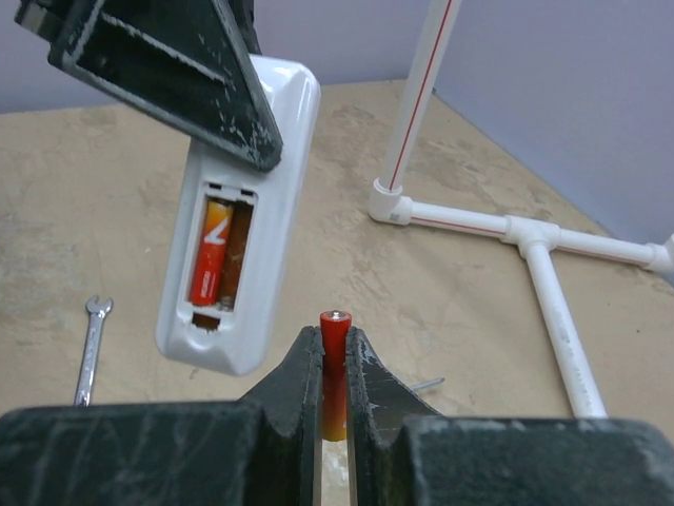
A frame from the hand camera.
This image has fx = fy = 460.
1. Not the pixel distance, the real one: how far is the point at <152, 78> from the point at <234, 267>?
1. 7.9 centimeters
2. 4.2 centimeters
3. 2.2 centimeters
1
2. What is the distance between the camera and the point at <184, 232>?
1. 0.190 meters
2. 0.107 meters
1
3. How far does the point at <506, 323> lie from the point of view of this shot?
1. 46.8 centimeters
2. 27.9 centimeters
1
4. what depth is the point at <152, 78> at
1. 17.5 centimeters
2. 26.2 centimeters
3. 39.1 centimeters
1
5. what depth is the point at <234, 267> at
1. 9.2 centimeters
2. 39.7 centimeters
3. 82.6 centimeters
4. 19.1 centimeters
4
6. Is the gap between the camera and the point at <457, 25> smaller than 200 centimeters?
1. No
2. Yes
2
